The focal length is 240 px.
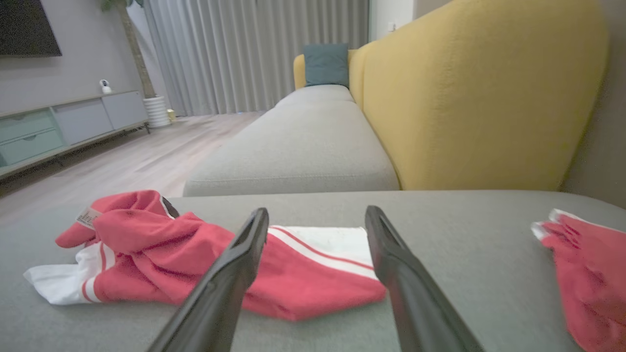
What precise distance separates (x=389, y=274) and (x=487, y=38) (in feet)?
1.546

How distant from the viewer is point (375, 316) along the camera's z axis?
190 millimetres

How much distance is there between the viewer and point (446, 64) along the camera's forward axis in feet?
1.332

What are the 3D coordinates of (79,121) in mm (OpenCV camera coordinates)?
(-1978, -640, 1964)

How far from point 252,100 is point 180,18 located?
132.8 centimetres

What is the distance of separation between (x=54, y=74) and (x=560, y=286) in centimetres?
326.2

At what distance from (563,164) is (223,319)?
64.7 cm

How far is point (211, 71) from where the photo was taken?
3338 mm

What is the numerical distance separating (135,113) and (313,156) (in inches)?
112.57

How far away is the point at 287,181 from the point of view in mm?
568

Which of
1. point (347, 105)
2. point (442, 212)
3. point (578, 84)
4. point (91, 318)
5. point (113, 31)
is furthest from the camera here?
point (113, 31)

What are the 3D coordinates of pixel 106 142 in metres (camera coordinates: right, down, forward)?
(-2.281, -0.600, 2.592)

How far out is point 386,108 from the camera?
76.4cm

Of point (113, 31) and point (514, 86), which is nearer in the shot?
point (514, 86)

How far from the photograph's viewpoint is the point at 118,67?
8.568 ft

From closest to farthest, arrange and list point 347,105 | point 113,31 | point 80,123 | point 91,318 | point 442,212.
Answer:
point 91,318 < point 442,212 < point 347,105 < point 80,123 < point 113,31

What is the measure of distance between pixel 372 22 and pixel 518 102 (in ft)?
9.943

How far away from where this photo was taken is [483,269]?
225mm

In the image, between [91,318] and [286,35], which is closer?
[91,318]

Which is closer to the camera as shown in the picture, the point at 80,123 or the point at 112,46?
the point at 80,123

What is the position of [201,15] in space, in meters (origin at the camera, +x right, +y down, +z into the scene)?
(-1.428, -2.321, 3.009)

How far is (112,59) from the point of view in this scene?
253.5 cm

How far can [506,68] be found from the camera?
38.0 cm
